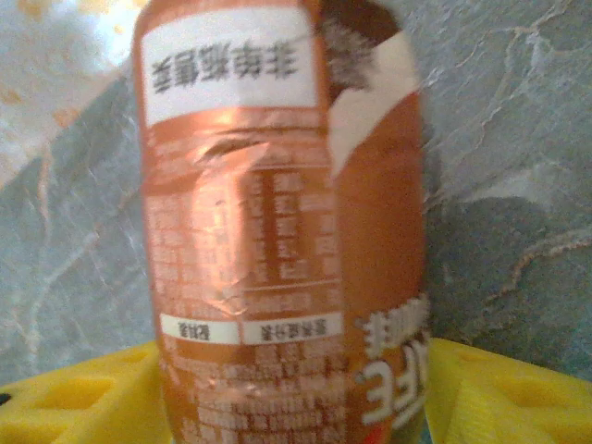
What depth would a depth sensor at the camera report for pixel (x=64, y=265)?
I'd estimate 6.5 in.
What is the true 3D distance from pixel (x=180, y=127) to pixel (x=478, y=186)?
I'd say 2.9 in.
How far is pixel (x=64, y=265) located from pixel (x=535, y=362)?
That's roughly 7.2 in.
